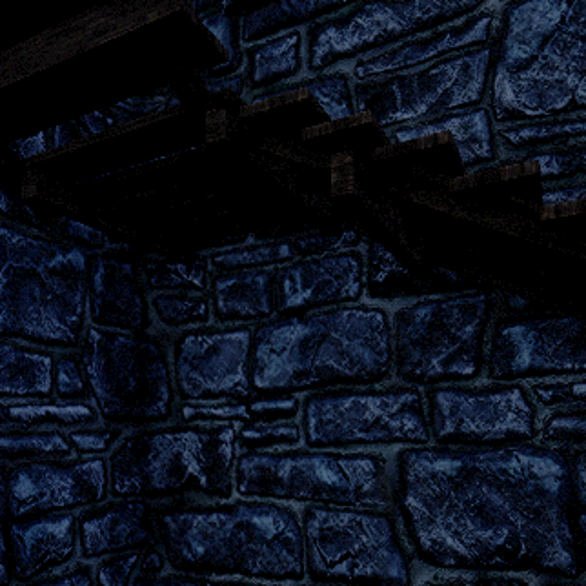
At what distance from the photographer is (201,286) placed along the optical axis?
510cm

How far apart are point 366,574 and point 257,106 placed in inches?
125

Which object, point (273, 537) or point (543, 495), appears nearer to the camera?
point (543, 495)

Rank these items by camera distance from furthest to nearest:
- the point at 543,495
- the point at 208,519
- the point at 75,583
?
the point at 208,519 > the point at 75,583 > the point at 543,495

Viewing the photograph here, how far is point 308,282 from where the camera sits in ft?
15.4

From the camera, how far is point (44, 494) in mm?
3982

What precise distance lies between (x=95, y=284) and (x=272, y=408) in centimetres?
181

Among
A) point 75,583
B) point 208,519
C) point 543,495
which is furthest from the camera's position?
point 208,519

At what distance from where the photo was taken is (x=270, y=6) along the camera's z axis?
533 centimetres

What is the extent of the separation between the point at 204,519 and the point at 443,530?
1971 mm

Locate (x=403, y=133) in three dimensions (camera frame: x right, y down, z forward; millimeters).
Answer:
(788, -1106, 4612)

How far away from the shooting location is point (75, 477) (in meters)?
4.28

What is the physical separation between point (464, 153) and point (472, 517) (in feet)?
8.27

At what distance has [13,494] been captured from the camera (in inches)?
148

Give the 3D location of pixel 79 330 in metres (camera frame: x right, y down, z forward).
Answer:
(-1.73, 0.32, 4.62)

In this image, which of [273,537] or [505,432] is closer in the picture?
[505,432]

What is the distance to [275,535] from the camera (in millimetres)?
4365

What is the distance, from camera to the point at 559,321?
3.90m

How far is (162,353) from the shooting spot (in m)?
5.09

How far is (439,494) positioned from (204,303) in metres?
2.48

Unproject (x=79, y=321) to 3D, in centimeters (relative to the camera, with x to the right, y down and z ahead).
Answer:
(-173, 25, 464)

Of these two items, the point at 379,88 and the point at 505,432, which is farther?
the point at 379,88

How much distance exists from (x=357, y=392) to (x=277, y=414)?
687mm
